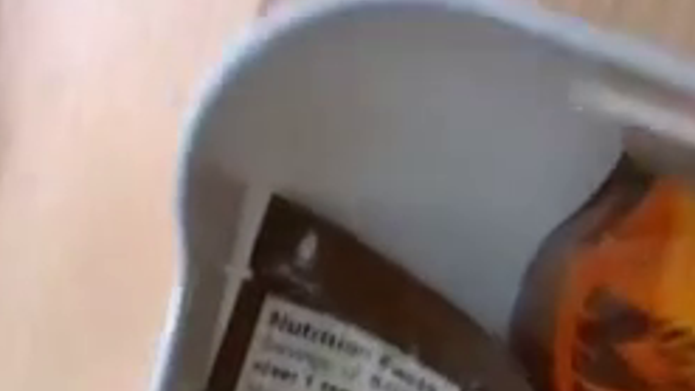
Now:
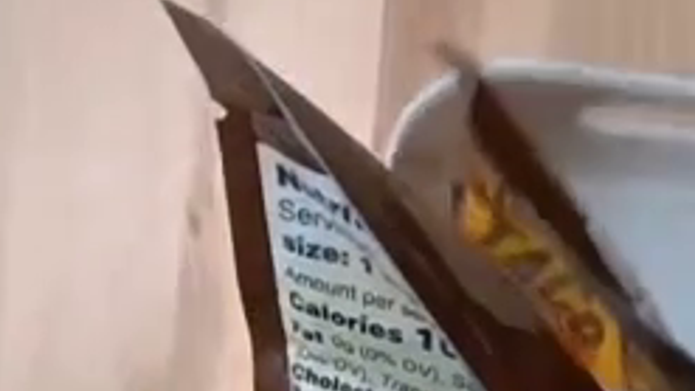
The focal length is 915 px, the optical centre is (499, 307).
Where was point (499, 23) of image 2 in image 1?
out of view
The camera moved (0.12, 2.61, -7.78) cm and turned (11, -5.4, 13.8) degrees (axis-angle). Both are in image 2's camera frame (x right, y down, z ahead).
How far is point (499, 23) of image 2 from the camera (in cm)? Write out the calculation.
Match in image 1: out of view, so can't triangulate
Depth ≈ 25.2 cm
